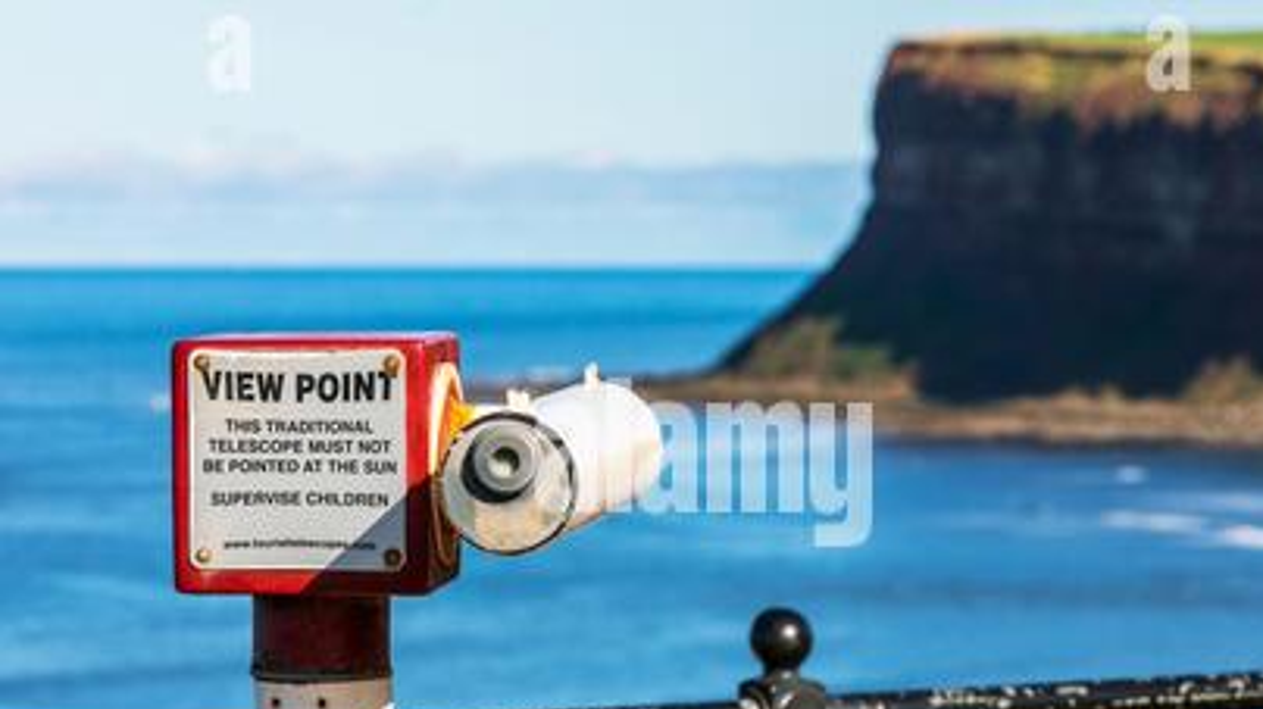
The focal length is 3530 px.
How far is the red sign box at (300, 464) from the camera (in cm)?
320.9
